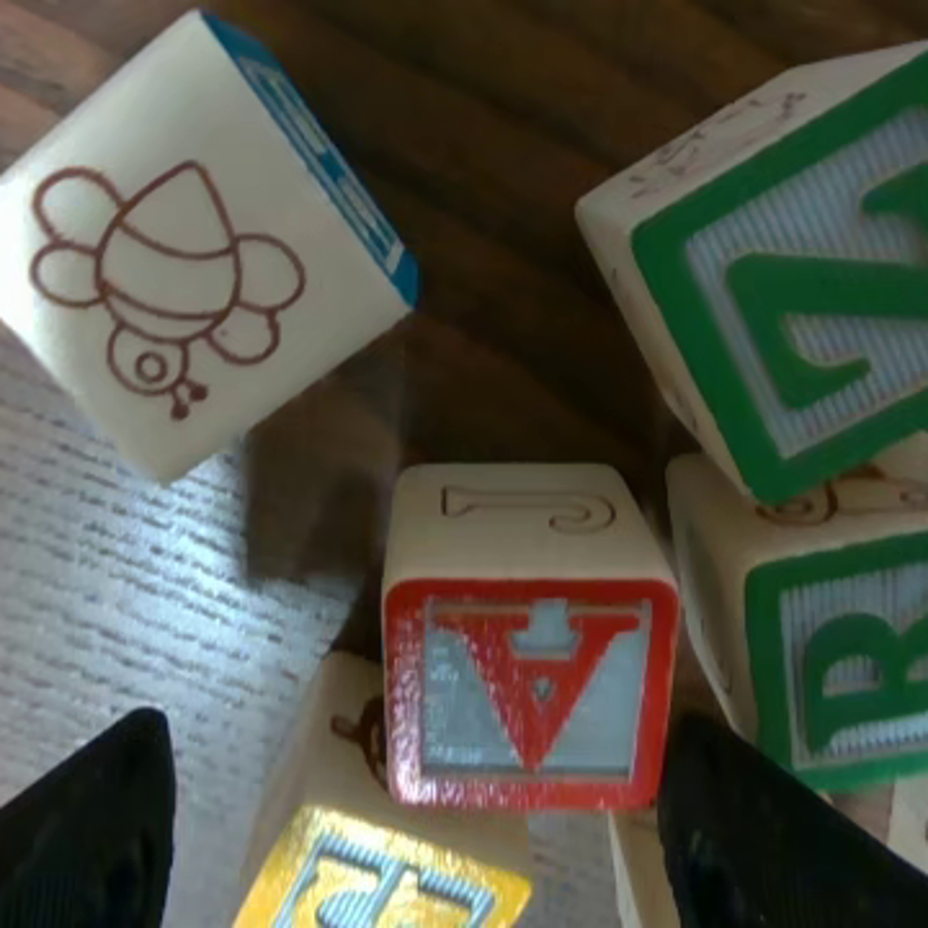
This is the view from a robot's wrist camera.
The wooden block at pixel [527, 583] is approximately 2.9 cm in width.
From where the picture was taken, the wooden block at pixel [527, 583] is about 8.1 cm away.
